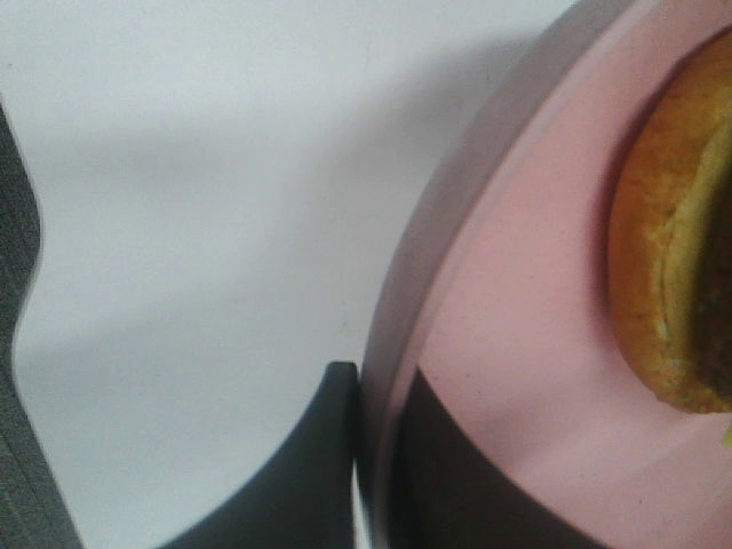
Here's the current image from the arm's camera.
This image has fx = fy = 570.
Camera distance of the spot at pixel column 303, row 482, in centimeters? Approx. 7.4 centimeters.
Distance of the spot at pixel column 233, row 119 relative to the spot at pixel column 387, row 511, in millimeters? Approx. 135 millimeters.
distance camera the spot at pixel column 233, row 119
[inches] Approx. 7.4 inches.
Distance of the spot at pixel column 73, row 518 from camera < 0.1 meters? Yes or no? No.
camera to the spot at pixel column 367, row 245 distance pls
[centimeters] Approx. 22.9 centimeters.
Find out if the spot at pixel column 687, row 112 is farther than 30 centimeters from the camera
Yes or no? No.
